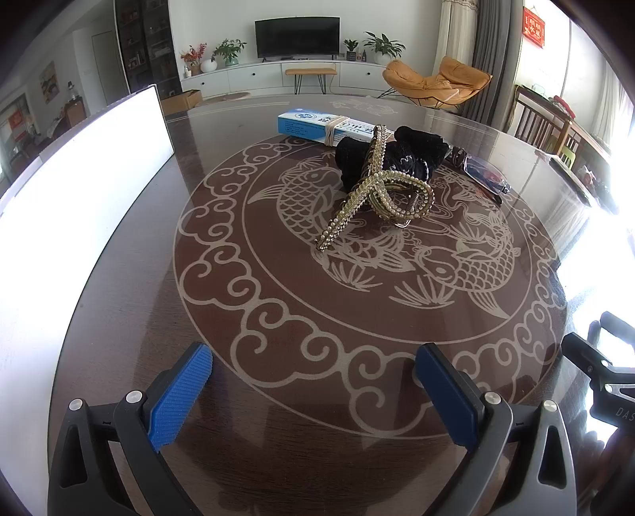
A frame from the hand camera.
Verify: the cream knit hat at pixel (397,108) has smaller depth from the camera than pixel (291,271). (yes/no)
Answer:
No cream knit hat in this image.
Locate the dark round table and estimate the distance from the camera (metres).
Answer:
(278,397), 0.102 m
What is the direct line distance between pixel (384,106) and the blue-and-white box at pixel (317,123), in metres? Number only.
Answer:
0.232
